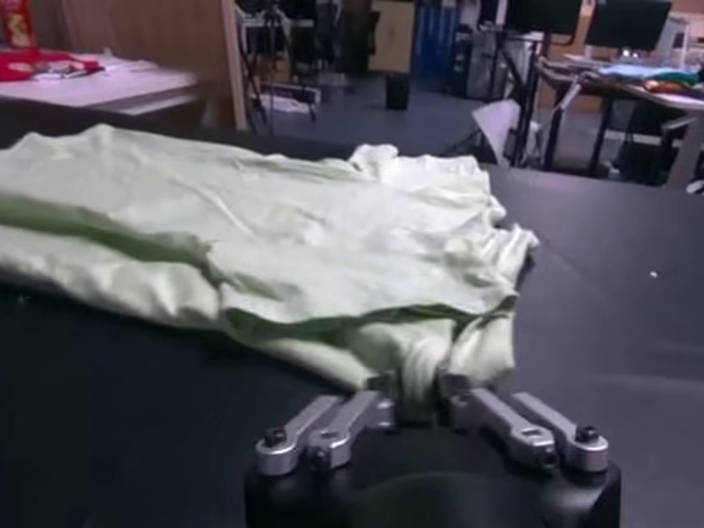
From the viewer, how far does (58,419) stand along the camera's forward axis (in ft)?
0.755

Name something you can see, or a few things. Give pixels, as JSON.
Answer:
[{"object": "shirt", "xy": [220, 244]}]

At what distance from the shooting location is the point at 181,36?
4.911 feet

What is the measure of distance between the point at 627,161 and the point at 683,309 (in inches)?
146.60

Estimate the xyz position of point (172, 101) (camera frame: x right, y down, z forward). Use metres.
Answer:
(-0.410, -0.375, 1.129)

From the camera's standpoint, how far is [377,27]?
7176 mm

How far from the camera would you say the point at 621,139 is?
3549 millimetres

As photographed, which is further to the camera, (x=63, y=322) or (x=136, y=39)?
(x=136, y=39)

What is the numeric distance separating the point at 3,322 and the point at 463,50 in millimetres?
6767

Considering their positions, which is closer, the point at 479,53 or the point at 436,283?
the point at 436,283

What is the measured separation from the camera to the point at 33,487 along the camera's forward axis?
19.9 centimetres

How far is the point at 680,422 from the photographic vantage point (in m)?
0.226

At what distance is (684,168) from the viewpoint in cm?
139.7

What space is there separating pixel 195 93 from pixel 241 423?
114.4cm

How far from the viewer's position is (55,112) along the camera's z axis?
73.3 cm

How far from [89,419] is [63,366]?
0.158ft

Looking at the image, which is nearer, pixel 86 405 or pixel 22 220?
pixel 86 405

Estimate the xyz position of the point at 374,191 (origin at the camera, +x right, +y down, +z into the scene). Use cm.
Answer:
(2.3, -6.9, 45.6)
